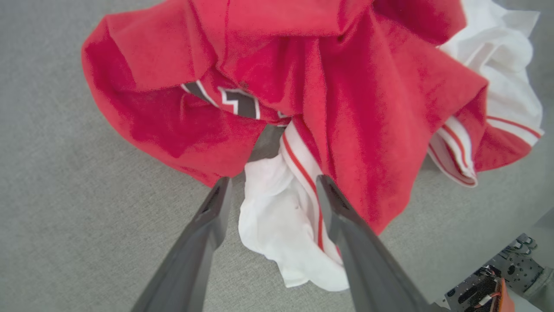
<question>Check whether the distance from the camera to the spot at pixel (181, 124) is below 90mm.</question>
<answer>Nope</answer>
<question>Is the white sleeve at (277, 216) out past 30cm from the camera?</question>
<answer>Nope</answer>
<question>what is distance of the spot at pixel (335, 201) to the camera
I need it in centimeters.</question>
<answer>8.6</answer>
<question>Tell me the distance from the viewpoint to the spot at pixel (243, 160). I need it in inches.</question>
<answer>6.3</answer>
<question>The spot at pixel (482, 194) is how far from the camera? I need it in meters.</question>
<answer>0.212</answer>
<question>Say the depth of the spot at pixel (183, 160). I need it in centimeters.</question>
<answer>14.8</answer>
